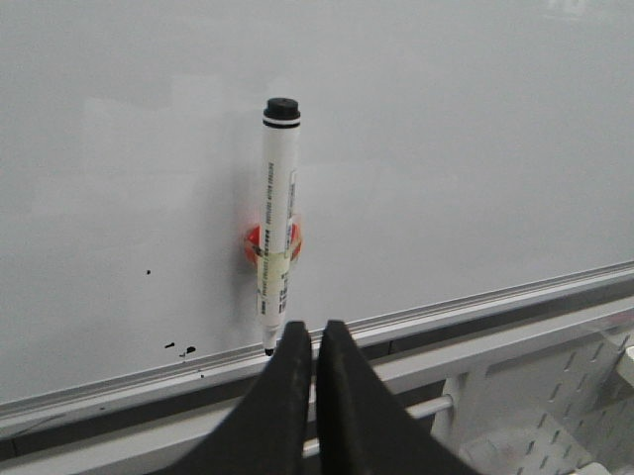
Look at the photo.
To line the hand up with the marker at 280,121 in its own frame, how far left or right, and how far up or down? 13 mm to the left / 40 mm up
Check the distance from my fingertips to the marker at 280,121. 106 mm
